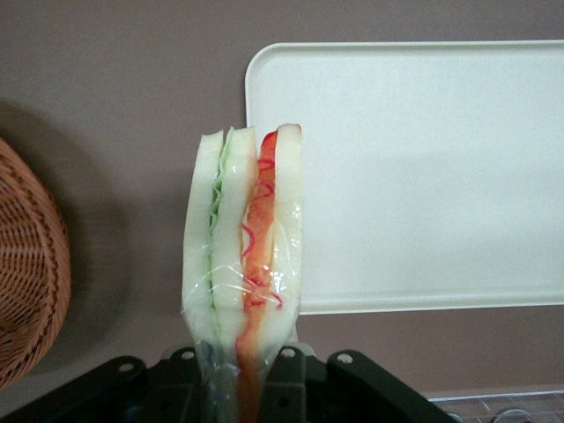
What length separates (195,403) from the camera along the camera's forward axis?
0.323ft

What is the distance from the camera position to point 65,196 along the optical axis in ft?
1.119

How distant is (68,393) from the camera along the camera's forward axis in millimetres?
95

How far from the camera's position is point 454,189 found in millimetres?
350

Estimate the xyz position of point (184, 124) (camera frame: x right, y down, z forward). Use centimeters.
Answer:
(-9.7, -8.9, 33.1)

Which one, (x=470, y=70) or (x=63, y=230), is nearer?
(x=63, y=230)

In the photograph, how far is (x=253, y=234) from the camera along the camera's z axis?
142 mm

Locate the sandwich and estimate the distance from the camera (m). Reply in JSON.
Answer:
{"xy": [244, 238], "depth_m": 0.142}

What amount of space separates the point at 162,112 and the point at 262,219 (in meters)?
0.234

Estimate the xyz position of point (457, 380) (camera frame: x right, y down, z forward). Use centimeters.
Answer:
(20.5, 19.4, 40.1)

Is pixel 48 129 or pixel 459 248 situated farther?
pixel 459 248

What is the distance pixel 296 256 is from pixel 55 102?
12.27 inches

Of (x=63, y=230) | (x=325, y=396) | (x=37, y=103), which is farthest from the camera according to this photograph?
(x=37, y=103)

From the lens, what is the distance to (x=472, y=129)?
1.108 ft

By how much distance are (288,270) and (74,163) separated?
29.6 cm

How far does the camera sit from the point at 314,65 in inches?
12.64

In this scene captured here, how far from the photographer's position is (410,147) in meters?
0.340

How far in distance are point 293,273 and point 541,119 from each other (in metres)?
0.343
